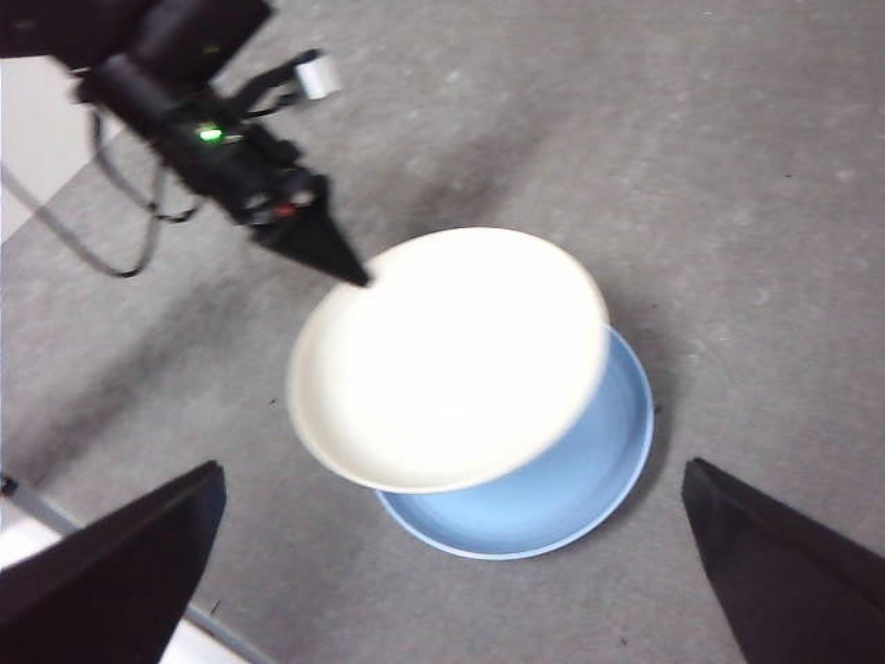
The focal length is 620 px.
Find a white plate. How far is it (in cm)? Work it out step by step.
Position in the image: (440, 374)
Edge pixels: (290, 413), (605, 308)
Span in the image = √((605 - 290)² + (413 - 308)²) = 332 px
Actual span ≈ 19.8 cm
Depth = focal length · actual span / span in the image = 620 · 19.8 / 332 = 37.0 cm
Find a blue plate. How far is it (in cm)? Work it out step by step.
Position in the image: (530, 512)
Edge pixels: (433, 545), (650, 395)
Span in the image = √((650 - 433)² + (545 - 395)²) = 264 px
Actual span ≈ 16.7 cm
Depth = focal length · actual span / span in the image = 620 · 16.7 / 264 = 39.2 cm
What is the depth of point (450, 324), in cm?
40.6
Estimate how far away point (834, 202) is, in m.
0.484
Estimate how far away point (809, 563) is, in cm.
8.4
